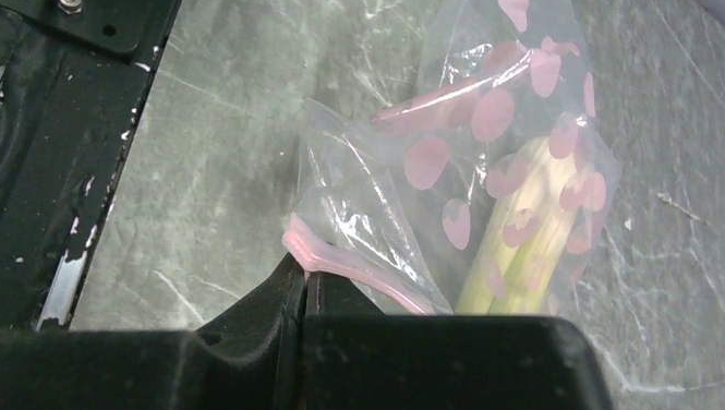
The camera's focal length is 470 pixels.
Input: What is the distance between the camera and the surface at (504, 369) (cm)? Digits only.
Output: 3.3
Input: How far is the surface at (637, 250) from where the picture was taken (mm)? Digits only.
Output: 467
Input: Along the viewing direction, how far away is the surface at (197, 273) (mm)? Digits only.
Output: 248
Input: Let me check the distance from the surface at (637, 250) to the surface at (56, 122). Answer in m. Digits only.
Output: 0.487
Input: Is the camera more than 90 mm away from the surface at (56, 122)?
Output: yes
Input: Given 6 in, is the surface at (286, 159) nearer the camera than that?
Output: no
